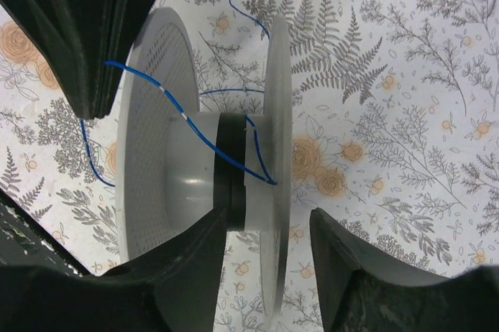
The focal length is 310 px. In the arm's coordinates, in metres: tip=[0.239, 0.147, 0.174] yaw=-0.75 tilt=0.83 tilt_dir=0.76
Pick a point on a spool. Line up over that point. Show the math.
Spool: at (176, 181)
Where the gripper would land: (265, 204)
Offset right in the picture ≈ -0.050 m
Offset up in the picture ≈ 0.015 m
Picture right, in the arm's axes = (cos(yaw), sin(yaw)) = (cos(-0.75), sin(-0.75)) = (0.732, -0.682)
Picture up, in the arm's axes = (-sin(yaw), cos(yaw)) = (0.682, 0.732)
Move = offset right × picture right + offset up × picture up = -0.050 × (0.732, -0.682) + 0.015 × (0.682, 0.732) = (-0.026, 0.045) m
Target = tip + move = (0.239, 0.147) + (-0.026, 0.045) = (0.213, 0.192) m
Distance to move = √((-0.026)² + 0.045²) = 0.052 m
Already lined up (within 0.02 m)? 0.052 ≥ 0.02, so no
